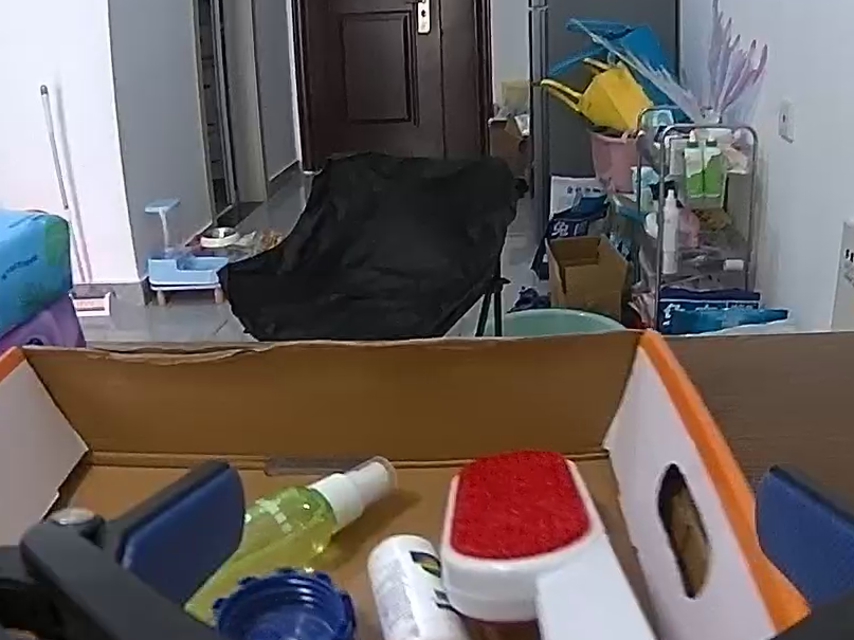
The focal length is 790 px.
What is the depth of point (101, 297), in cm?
266.2
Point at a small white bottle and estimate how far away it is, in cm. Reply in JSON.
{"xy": [673, 211], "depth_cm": 195.7}
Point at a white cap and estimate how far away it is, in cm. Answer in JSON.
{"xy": [350, 492], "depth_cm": 33.5}
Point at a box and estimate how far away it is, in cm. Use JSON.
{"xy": [585, 268], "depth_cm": 223.8}
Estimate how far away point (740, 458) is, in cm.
39.1
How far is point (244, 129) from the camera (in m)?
3.817
